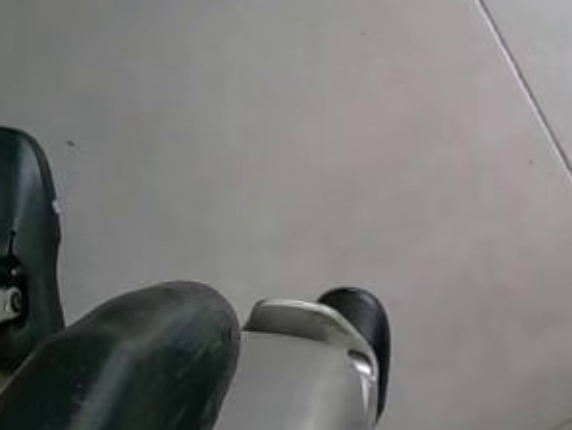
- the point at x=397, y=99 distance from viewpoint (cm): 61.3
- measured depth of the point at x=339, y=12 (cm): 61.7
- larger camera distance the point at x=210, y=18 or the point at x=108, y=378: point at x=210, y=18
